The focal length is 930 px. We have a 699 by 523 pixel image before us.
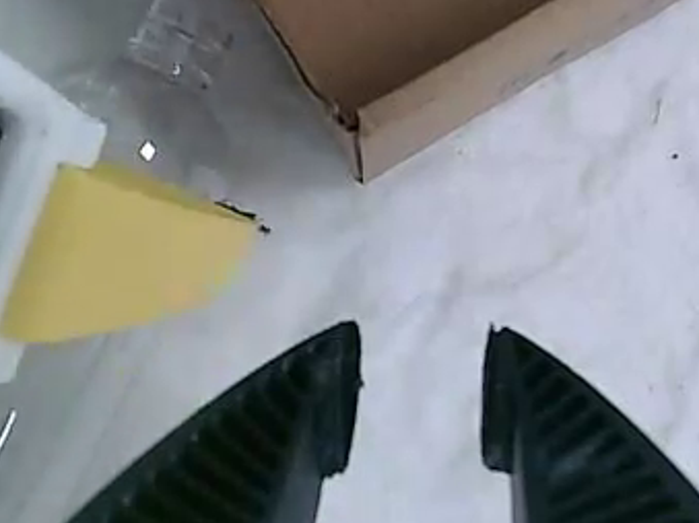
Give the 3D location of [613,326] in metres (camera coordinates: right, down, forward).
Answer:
(0.064, 0.016, 0.223)

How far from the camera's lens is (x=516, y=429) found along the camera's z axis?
11.7cm

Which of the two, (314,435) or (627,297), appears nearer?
(314,435)

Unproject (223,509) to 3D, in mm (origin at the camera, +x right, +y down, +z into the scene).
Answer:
(-13, 27, 101)

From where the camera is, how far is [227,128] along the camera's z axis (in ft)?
0.752

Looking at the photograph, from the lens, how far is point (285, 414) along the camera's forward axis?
11.9cm

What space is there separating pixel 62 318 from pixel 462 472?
0.382 feet

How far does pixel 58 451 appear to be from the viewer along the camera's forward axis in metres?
0.220

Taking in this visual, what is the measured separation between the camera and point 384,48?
22.9 cm

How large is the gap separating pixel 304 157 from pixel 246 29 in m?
0.035

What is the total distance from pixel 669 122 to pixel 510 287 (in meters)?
0.059

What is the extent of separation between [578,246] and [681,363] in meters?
0.038

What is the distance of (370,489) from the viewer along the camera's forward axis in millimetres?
218

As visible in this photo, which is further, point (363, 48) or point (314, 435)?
point (363, 48)

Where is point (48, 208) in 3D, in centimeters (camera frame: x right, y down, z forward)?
(-3.9, -0.7, 12.7)

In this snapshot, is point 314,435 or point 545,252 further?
point 545,252

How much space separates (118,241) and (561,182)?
0.126 metres

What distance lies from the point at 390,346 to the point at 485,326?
23mm

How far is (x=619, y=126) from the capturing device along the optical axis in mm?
229

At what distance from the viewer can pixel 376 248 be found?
22.6cm

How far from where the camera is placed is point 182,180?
8.97 inches
